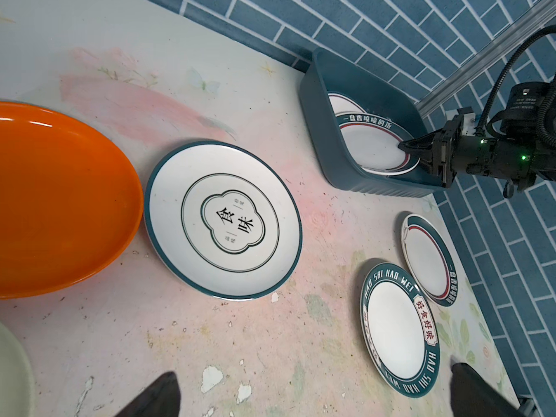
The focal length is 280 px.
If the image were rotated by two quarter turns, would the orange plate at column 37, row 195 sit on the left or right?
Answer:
Right
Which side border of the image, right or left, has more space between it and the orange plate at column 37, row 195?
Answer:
Right
